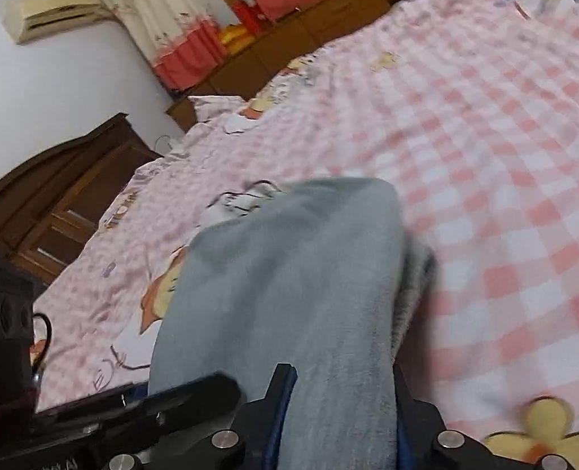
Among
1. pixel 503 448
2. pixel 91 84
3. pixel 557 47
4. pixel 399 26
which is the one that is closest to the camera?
pixel 503 448

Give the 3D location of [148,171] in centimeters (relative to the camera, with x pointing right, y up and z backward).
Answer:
(-54.6, 25.5, -125.2)

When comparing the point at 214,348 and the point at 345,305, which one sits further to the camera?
the point at 214,348

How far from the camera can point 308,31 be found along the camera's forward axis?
1978 mm

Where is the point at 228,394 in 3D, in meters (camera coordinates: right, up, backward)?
(-0.028, -0.069, -0.140)

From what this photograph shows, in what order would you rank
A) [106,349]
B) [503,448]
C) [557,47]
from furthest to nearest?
[106,349], [557,47], [503,448]

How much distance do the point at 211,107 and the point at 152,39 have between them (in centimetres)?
168.2

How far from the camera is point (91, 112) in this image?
5.907 feet

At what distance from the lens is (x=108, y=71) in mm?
2032

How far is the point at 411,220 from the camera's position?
8.81 inches

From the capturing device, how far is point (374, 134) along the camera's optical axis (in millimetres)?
347

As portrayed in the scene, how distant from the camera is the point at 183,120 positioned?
2.465m

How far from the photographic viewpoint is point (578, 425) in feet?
0.243

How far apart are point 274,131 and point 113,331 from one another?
1.415ft

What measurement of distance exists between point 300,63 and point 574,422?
51.20 inches

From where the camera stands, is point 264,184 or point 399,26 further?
point 399,26

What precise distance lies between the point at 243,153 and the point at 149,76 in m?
2.385

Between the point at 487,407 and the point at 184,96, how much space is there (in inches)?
105.95

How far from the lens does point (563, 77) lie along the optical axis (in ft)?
0.728

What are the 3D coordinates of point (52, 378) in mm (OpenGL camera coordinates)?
(-508, -267, -555)

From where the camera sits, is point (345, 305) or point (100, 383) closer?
point (345, 305)

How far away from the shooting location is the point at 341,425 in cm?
8.1

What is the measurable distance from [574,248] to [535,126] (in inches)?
5.41
